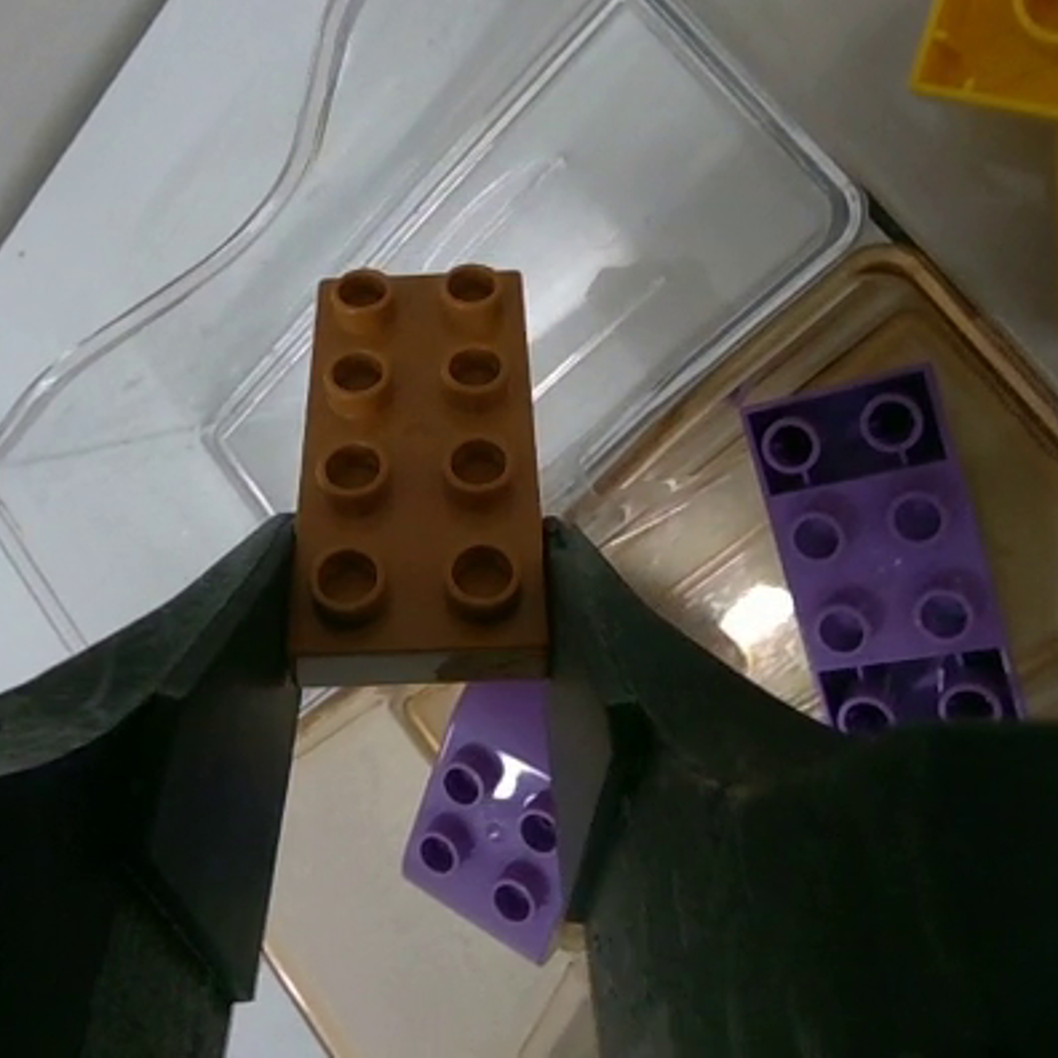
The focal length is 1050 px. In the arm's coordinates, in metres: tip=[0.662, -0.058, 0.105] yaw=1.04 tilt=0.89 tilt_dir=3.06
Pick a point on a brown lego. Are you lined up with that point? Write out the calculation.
Brown lego: at (415, 444)
Where the gripper would land, going straight down: (423, 544)
Error right in the picture ≈ 0.000 m
Error up in the picture ≈ 0.014 m
Picture right, in the arm's axes = (cos(yaw), sin(yaw)) = (cos(1.04), sin(1.04)) = (0.506, 0.862)
Picture up, in the arm's axes = (-sin(yaw), cos(yaw)) = (-0.862, 0.506)
Move = error right × picture right + error up × picture up = 0.000 × (0.506, 0.862) + 0.014 × (-0.862, 0.506) = (-0.012, 0.007) m
Target = tip + move = (0.662, -0.058) + (-0.012, 0.007) = (0.650, -0.051) m
Length of the move = √((-0.012)² + 0.007²) = 0.014 m
Lined up (within 0.02 m)? 0.014 < 0.02, so yes
